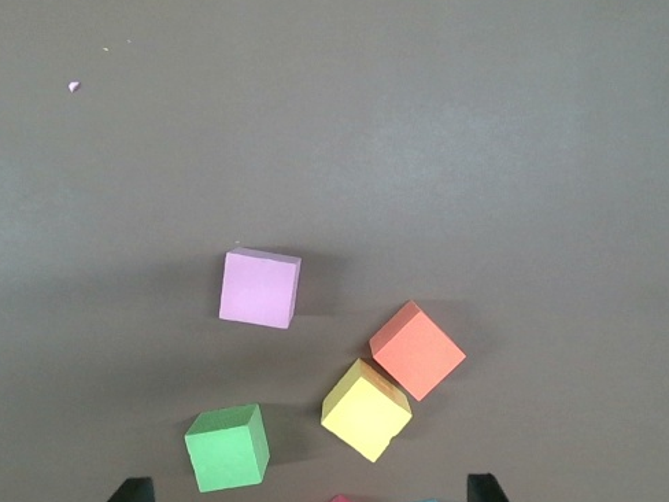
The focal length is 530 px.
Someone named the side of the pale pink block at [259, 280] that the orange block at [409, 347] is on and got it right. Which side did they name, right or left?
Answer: right
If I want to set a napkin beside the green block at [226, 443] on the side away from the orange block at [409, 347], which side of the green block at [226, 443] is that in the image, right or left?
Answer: left
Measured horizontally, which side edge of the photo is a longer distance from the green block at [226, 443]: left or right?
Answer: right
